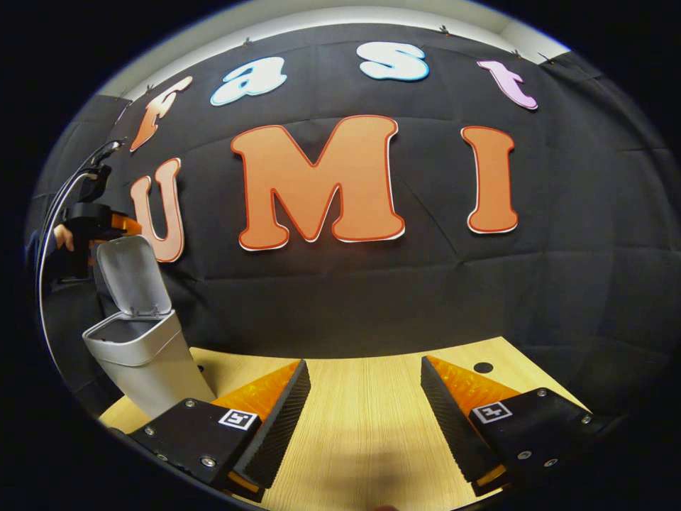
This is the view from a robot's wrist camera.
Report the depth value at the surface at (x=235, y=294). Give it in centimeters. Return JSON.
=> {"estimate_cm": 55.3}
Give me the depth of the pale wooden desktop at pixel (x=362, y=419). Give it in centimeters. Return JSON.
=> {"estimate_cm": 35.5}
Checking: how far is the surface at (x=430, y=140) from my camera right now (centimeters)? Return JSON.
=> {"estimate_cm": 42.6}
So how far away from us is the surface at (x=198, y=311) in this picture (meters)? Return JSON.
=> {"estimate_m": 0.584}
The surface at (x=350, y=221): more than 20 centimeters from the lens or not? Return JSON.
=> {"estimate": true}
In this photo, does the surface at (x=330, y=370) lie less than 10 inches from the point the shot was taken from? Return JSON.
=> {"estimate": false}
